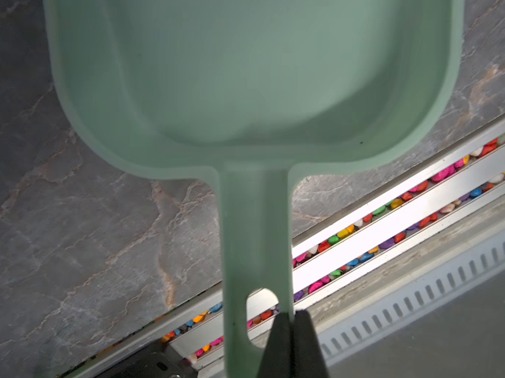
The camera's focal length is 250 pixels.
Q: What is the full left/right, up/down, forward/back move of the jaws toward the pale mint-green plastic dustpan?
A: 1.7 cm to the left, 7.7 cm up and 6.4 cm forward
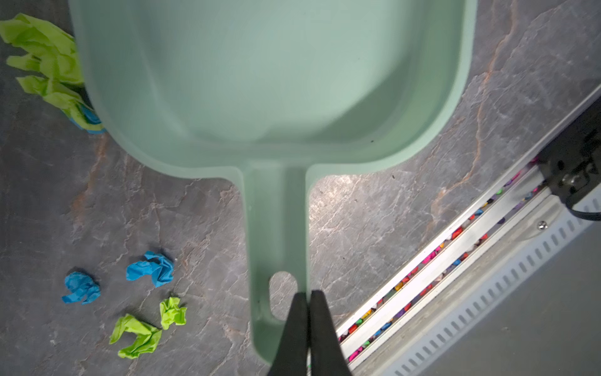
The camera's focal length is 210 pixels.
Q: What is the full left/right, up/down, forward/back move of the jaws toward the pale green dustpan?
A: 1.6 cm to the left, 7.8 cm up and 5.0 cm forward
